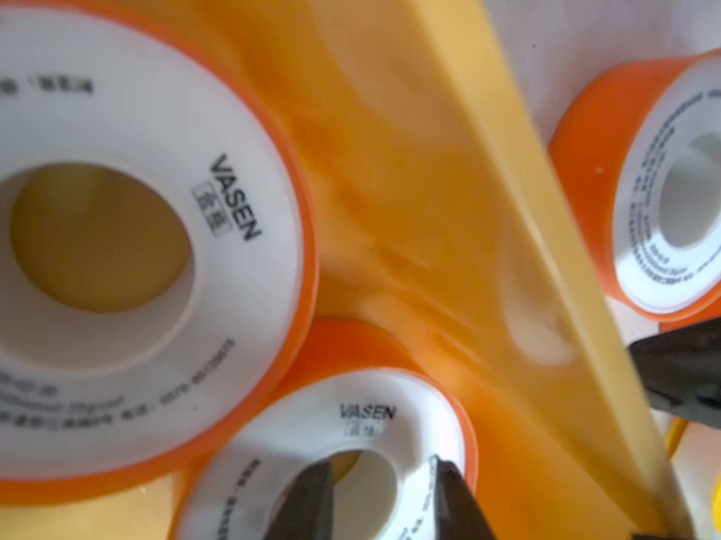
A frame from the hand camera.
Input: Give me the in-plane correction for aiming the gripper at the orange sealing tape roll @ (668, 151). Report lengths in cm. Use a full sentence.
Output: Aiming the tool tip at the orange sealing tape roll @ (668, 151) without moving forward requires 7 centimeters to the right and 6 centimeters up.
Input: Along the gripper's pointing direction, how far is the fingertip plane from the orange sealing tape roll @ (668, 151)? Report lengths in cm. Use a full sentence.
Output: The remaining forward travel before the fingers are even with the orange sealing tape roll @ (668, 151) is 4 centimeters.
